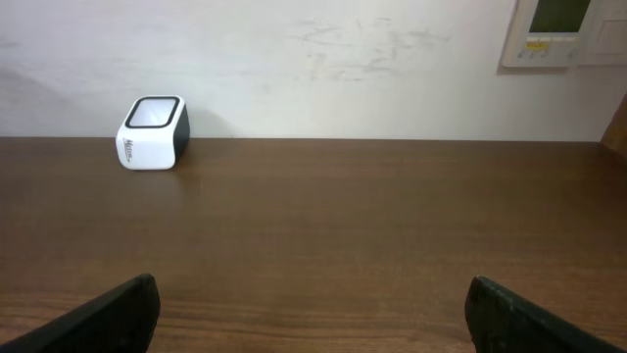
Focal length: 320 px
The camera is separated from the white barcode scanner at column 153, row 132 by 49.1 centimetres.
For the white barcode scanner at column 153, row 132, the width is 11.4 centimetres.
